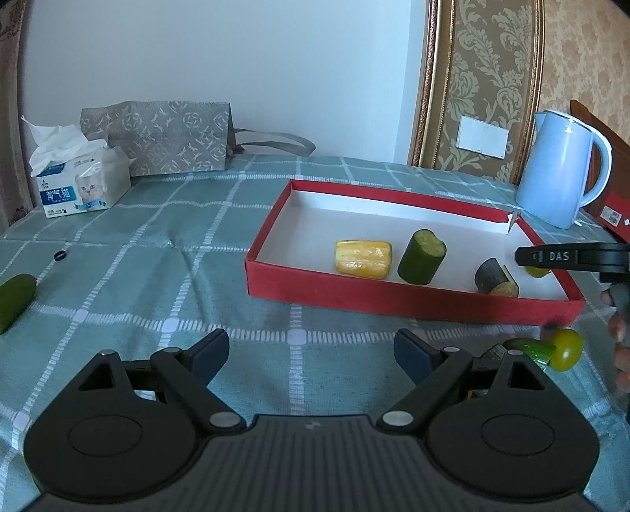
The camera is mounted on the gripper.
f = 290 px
I'm wondering how far pixel x=324, y=399 is from pixel x=184, y=232. I need it in millimeters.
Answer: 227 millimetres
Taking pixel x=488, y=368 as the closer one, how much farther is pixel x=324, y=399, in millimeters?
Answer: 75 millimetres
What's the 3D distance pixel x=488, y=368 to pixel x=204, y=185, in millimeters?
Answer: 420 millimetres
Of pixel x=204, y=185 and pixel x=401, y=220, which one is farther from the camera?
Answer: Pixel x=204, y=185
In this picture, how far from the camera is pixel x=551, y=177, in millimeters?
Answer: 427 millimetres
is the camera less than 260 millimetres away from pixel x=192, y=86
Yes or no?
Answer: No
